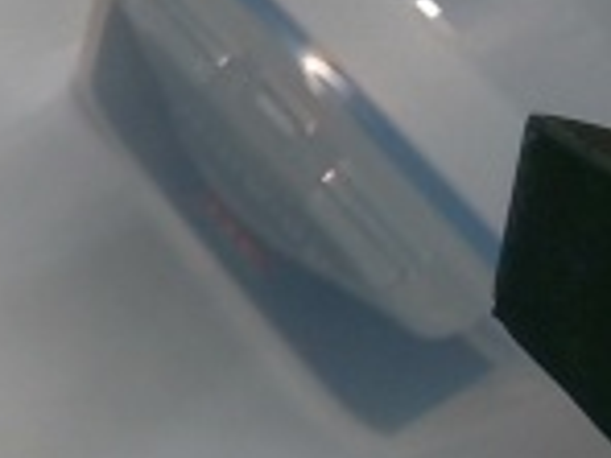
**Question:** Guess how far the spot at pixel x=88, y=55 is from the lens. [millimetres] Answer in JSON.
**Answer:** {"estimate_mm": 208}

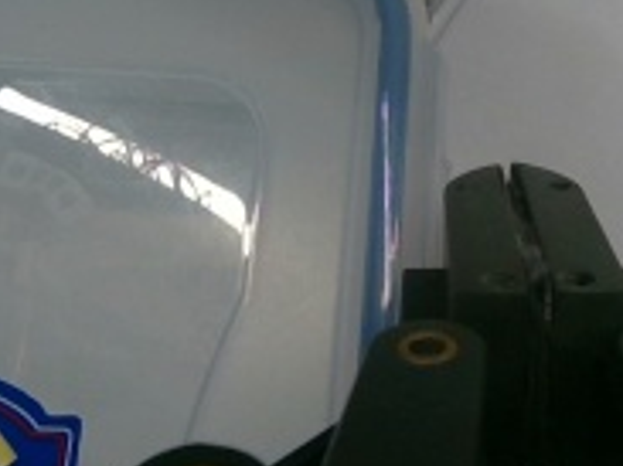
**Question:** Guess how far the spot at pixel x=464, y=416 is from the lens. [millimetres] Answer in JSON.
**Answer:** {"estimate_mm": 64}

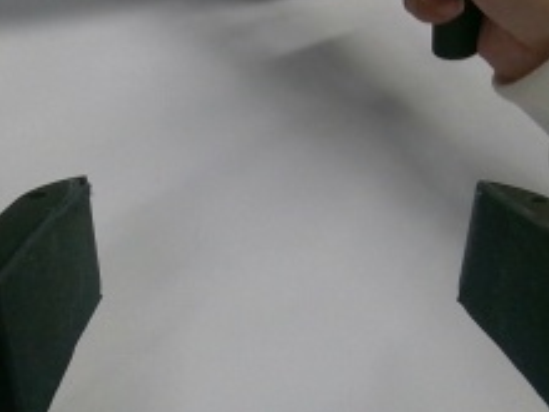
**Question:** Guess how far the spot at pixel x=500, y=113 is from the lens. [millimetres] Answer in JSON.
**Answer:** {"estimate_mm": 418}

